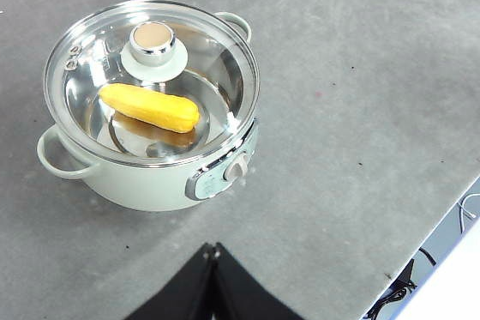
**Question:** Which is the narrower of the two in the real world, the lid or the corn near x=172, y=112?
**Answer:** the corn

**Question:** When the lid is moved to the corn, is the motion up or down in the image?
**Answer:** down

